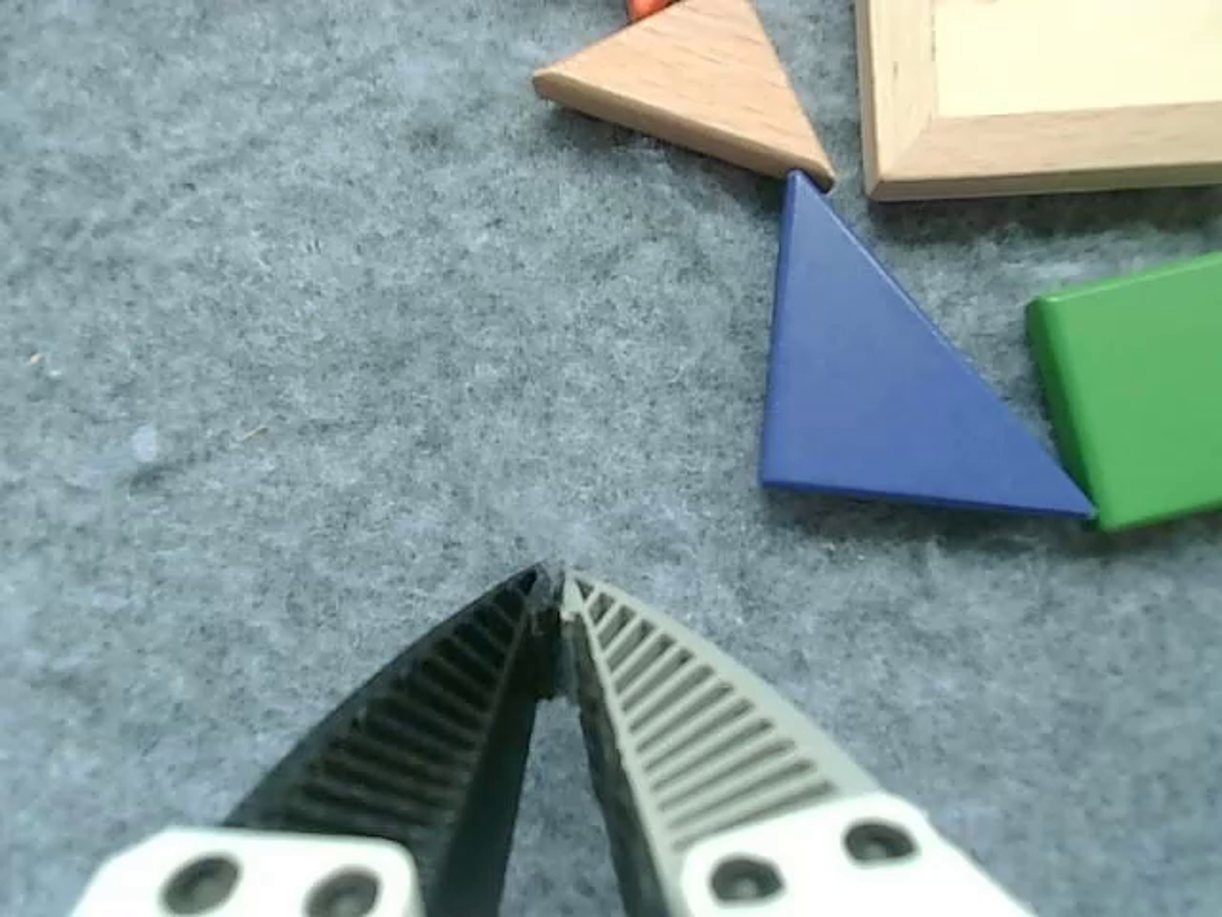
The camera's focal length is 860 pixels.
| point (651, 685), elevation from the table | 0.033 metres |
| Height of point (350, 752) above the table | 0.044 metres |
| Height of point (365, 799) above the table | 0.049 metres |
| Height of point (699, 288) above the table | 0.000 metres |
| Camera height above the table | 0.133 metres |
